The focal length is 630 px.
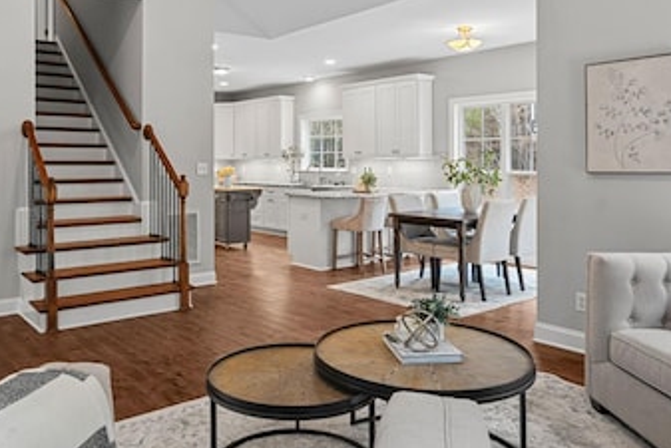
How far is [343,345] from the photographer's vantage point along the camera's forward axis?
8.95ft

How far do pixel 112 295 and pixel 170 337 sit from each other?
2.33ft

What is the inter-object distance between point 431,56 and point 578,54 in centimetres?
436

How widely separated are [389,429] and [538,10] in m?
3.67

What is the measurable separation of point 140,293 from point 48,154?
196 cm

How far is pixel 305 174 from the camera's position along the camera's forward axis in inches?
417

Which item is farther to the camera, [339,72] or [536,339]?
[339,72]

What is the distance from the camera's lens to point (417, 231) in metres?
6.69

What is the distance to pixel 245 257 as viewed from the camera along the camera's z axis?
790 centimetres

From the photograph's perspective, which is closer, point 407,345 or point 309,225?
point 407,345

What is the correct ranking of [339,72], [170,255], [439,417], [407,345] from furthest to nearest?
[339,72], [170,255], [407,345], [439,417]

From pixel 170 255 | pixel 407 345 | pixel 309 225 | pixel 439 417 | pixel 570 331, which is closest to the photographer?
pixel 439 417

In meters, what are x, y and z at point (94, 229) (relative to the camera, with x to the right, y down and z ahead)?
(-2.07, 0.05, 5.30)

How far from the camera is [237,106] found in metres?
11.8

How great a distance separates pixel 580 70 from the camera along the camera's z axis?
4.11 m

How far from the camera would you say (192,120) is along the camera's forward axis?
5.84 m

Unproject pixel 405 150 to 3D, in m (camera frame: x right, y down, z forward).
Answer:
(0.93, -1.04, 8.72)

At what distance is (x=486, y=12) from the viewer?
19.5ft

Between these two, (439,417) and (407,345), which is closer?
(439,417)

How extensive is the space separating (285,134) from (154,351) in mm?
7293

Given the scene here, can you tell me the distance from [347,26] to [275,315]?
3.09 metres

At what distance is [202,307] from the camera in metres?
5.26

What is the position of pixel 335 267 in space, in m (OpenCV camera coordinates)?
(-0.02, 0.46, 7.09)
